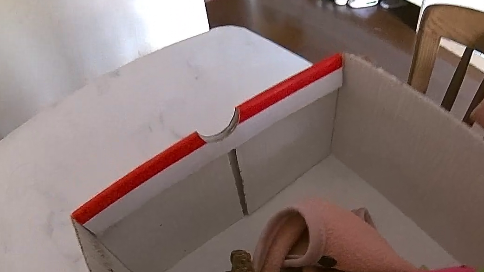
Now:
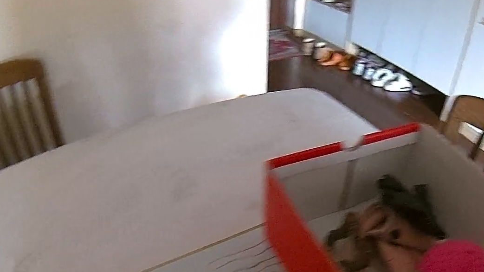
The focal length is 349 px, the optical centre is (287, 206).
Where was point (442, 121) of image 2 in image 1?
[416, 36]
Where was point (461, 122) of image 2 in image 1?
[438, 37]
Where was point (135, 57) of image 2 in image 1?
[53, 31]
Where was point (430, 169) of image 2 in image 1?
[390, 133]
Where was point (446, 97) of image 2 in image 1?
[418, 8]
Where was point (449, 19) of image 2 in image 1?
out of view
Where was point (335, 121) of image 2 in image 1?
[257, 63]
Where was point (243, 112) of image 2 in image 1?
[134, 79]
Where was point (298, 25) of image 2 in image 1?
out of view
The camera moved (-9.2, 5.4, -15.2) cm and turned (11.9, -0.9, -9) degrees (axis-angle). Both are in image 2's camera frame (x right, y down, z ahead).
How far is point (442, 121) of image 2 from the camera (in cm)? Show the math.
In image 1: (416, 36)
Lens distortion: too large to triangulate
Estimated depth ≈ 205.6 cm
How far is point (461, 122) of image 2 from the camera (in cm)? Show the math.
In image 1: (438, 37)
Lens distortion: too large to triangulate
Estimated depth ≈ 70.0 cm
